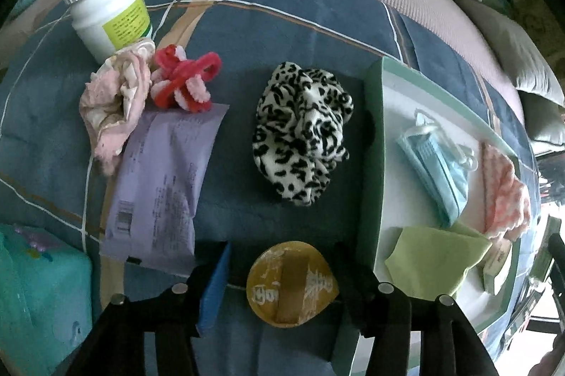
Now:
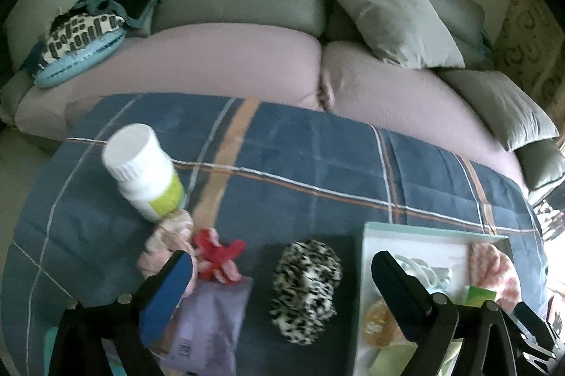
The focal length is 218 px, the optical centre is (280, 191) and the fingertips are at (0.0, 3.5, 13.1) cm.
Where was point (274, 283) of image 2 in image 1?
[259, 110]
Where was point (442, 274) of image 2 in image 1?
[465, 152]
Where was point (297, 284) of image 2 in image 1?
[294, 105]
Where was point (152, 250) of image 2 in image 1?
[96, 76]
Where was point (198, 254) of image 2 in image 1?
[156, 76]
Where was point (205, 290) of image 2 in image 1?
[158, 122]
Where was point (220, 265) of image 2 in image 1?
[184, 82]
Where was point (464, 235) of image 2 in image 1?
[479, 125]
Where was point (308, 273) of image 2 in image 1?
[311, 91]
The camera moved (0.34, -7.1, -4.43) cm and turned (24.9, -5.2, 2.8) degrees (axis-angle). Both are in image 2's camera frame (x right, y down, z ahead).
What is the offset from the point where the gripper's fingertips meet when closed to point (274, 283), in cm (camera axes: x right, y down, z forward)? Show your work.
Match in image 1: (259, 110)
Lens distortion: too large to triangulate
Depth by eye: about 17.2 cm
Right of the camera: about -0.5 cm
Down from the camera: about 7.8 cm
From the fingertips = (right, down, depth) - fingertips = (-0.5, 7.8, 17.2) - (0.0, 3.5, 13.1) = (-0.5, 4.3, 4.1) cm
Between the fingers? no
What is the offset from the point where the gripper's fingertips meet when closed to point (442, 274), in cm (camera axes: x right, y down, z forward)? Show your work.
Match in image 1: (465, 152)
Lens distortion: large, but it has little effect on this depth
Without the rotation = (465, 152) rotated by (-24.9, 5.2, -2.8) degrees = (504, 239)
Disparity in x = 504 - 442 = 62 px
Pixels from centre = 504 - 280 = 224 px
Depth = (focal length * move right - pixels from centre * move ahead) / disparity = (218 * 0.34 - 224 * (-4.43)) / 62 = (74.12 - (-992.32)) / 62 = 1066.44 / 62 = 17.2 cm
Right of the camera: about 17.2 cm
Down from the camera: about 8.8 cm
From the fingertips = (right, down, depth) - fingertips = (17.2, 8.8, 17.2) - (0.0, 3.5, 13.1) = (17.2, 5.3, 4.1) cm
Between the fingers? no
